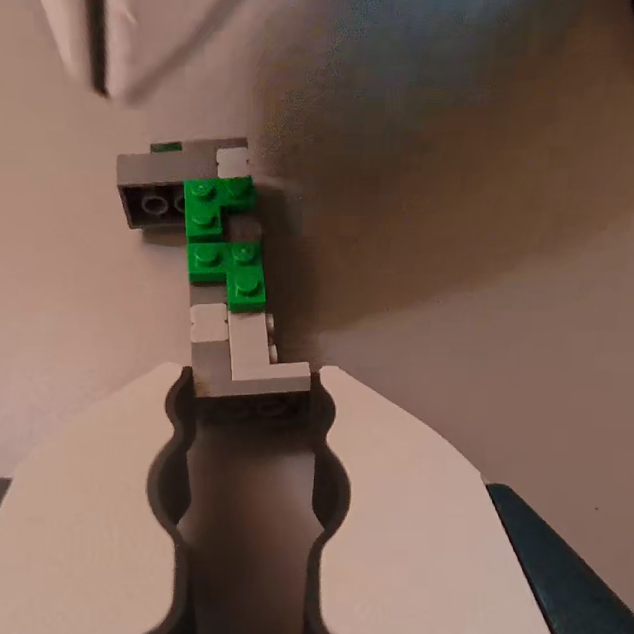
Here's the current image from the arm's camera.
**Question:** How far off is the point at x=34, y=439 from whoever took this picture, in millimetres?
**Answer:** 144 mm

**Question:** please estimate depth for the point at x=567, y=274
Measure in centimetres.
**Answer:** 16.4 cm

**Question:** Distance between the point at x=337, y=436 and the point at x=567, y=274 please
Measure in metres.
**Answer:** 0.088 m

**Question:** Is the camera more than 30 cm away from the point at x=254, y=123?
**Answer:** Nope

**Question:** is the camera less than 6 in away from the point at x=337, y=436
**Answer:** Yep

